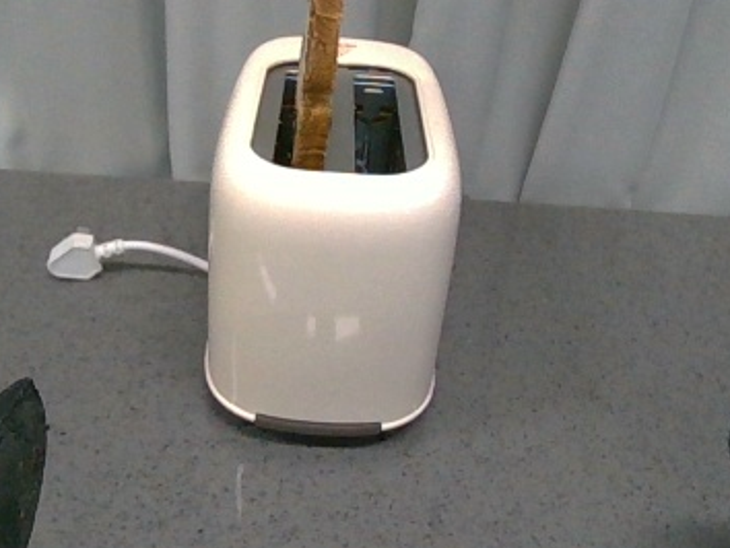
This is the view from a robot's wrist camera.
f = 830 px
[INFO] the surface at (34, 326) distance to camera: 53 cm.
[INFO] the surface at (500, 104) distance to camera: 69 cm.
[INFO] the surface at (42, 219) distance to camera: 64 cm.
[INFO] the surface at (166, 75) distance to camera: 68 cm.
